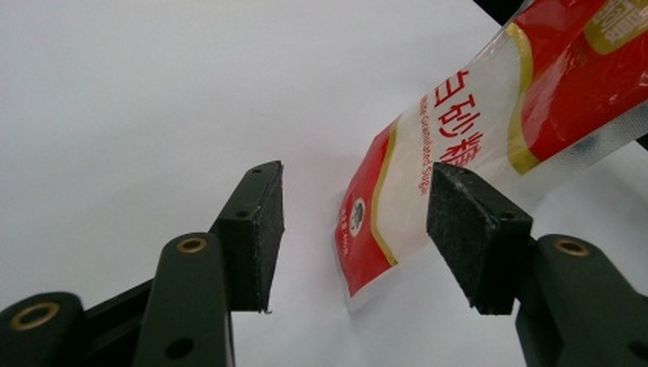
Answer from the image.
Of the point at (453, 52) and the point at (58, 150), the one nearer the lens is the point at (58, 150).
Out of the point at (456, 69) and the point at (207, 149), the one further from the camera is the point at (456, 69).
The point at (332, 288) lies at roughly 8.0 inches from the camera.
